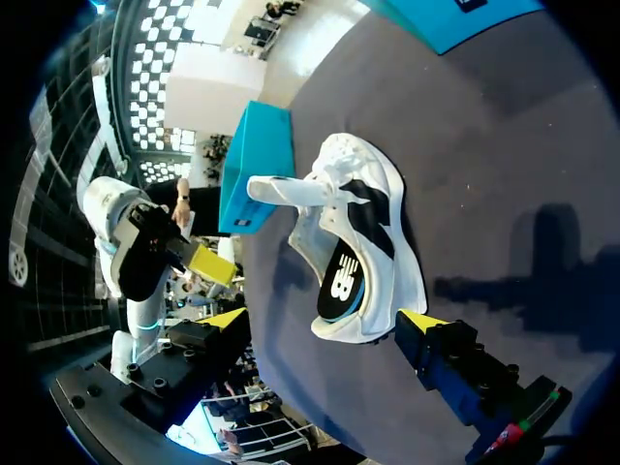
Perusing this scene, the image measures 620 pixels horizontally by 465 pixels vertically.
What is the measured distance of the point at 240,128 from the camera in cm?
58.3

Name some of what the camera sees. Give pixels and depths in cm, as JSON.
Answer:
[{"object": "shoe", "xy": [364, 242], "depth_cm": 18.7}]

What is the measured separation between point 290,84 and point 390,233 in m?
3.748

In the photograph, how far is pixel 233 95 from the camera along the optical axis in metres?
4.120

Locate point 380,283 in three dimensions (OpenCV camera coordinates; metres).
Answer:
(0.052, 0.042, 0.179)

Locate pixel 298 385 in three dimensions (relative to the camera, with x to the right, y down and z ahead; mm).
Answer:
(-68, 404, 452)

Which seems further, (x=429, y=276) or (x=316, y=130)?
(x=316, y=130)

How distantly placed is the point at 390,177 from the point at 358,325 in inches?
6.82

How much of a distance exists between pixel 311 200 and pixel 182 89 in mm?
6244

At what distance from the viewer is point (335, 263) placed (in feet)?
0.716

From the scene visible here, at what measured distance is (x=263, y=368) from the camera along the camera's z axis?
2.367ft

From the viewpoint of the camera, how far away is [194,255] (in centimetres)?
15.8

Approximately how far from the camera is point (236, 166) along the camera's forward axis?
0.771 meters

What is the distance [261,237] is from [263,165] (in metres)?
0.310

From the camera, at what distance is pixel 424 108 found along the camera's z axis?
0.203 meters

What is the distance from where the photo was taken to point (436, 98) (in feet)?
0.611

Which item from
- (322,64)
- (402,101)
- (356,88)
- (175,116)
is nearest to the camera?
(402,101)

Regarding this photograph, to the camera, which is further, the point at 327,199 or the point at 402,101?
the point at 402,101
